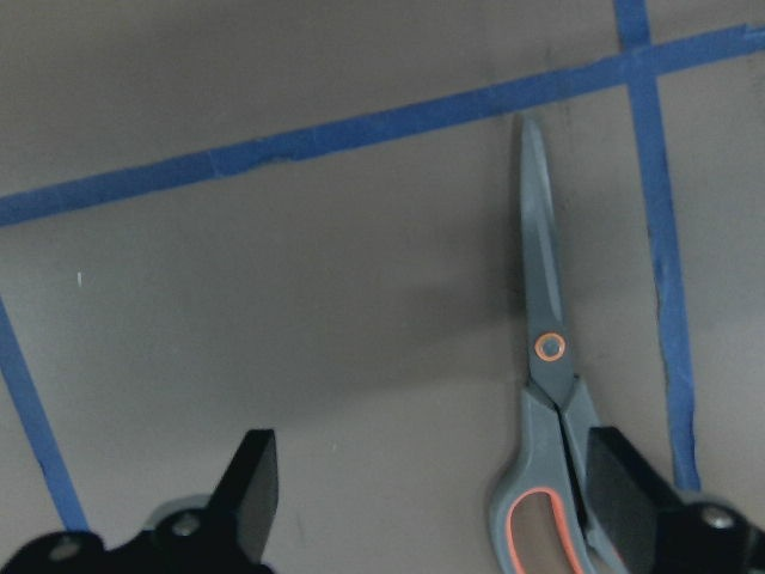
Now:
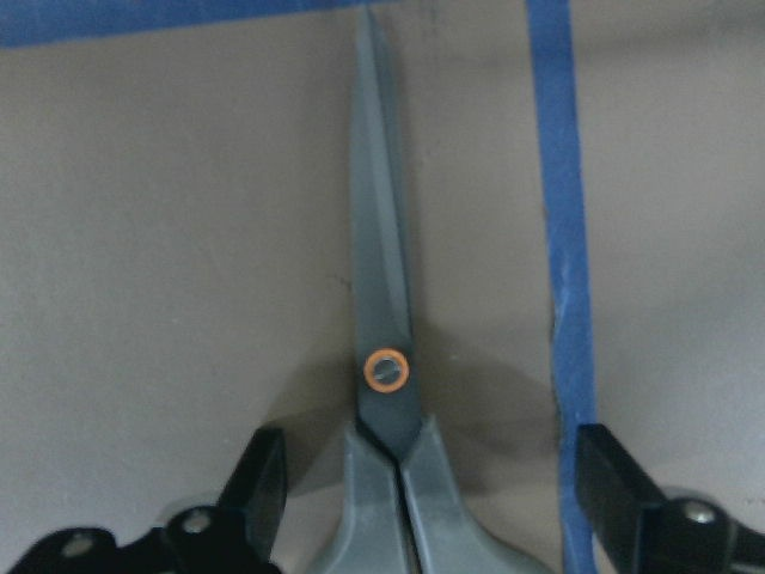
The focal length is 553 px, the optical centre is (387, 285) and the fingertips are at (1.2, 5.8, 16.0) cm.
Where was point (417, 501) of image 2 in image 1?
[574, 433]
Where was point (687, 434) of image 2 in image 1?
[758, 378]
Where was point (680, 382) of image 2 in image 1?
[751, 341]
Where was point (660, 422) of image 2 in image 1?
[738, 370]
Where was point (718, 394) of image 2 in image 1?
out of view
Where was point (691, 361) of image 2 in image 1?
[758, 326]
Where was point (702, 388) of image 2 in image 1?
out of view
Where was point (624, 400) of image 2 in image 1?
[712, 355]
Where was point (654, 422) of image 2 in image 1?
[734, 370]
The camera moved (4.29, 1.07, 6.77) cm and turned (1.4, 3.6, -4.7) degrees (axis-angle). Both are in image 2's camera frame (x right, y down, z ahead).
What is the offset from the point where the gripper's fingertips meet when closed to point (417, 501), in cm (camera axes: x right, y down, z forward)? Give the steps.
In image 1: (574, 433)
Lens distortion: small
With the camera's turn undone = (574, 433) rotated by (-1.4, -3.6, 4.7) degrees = (524, 458)
Disparity in x = 524 - 417 = 107 px
Pixels from centre = 524 - 387 = 137 px
Depth = (focal length × move right - pixels from centre × move ahead) / disparity = (553 × 4.29 - 137 × 6.77) / 107 = (2372.37 - 927.49) / 107 = 1444.88 / 107 = 13.5 cm
Right of the camera = (x - centre x) × depth / focal length = (417 - 387) × 13.5 / 553 = 0.7 cm
Down from the camera = (y - centre y) × depth / focal length = (501 - 285) × 13.5 / 553 = 5.3 cm
From the fingertips = (right, down, depth) - fingertips = (0.7, 5.3, 13.5) - (1.2, 5.8, 16.0) = (-0.5, -0.5, -2.5) cm
Is that point where the fingertips would close? yes
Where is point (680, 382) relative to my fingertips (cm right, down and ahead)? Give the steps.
In image 1: (751, 341)
Lens distortion: small
With the camera's turn undone = (751, 341) rotated by (-1.4, -3.6, 4.7) degrees = (698, 380)
Disparity in x = 698 - 680 = 18 px
Pixels from centre = 698 - 387 = 311 px
Depth = (focal length × move right - pixels from centre × move ahead) / disparity = (553 × 4.29 - 311 × 6.77) / 18 = (2372.37 - 2105.47) / 18 = 266.9 / 18 = 14.8 cm
Right of the camera = (x - centre x) × depth / focal length = (680 - 387) × 14.8 / 553 = 7.8 cm
Down from the camera = (y - centre y) × depth / focal length = (382 - 285) × 14.8 / 553 = 2.6 cm
From the fingertips = (right, down, depth) - fingertips = (7.8, 2.6, 14.8) - (1.2, 5.8, 16.0) = (6.6, -3.2, -1.2) cm
Is that point where the fingertips would close? no
